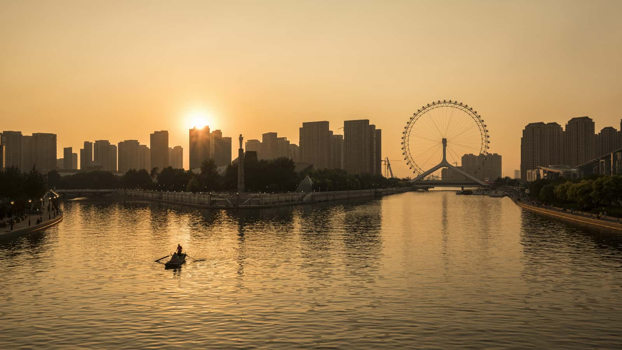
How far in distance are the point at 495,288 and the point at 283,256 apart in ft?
65.8

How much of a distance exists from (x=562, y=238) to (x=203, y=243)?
40.7 metres

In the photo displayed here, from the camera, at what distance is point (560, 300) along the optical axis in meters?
30.0

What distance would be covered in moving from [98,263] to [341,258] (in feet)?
67.0

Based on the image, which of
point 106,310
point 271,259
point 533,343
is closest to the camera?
point 533,343

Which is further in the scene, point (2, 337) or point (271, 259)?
point (271, 259)

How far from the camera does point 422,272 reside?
38969 millimetres

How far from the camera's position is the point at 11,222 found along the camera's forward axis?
6112 cm

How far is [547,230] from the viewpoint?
6931 cm

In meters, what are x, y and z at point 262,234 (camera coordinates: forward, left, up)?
(66.00, 6.15, -7.58)

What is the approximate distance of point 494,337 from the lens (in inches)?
912

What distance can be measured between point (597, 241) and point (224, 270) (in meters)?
41.1

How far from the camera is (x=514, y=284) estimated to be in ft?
113

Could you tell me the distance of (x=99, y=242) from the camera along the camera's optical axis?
58219 mm

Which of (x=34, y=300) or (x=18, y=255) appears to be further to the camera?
(x=18, y=255)

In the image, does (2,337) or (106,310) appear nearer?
(2,337)

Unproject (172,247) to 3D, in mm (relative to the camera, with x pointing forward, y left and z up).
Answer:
(54344, 14492, -7582)

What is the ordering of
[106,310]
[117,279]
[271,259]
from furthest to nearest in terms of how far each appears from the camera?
[271,259] > [117,279] > [106,310]

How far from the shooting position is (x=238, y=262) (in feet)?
144

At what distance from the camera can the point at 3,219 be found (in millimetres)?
73062

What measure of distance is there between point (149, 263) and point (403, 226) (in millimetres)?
45333

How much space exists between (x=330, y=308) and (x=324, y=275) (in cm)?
934

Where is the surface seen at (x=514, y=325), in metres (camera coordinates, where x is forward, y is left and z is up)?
(25.02, -9.78, -7.23)
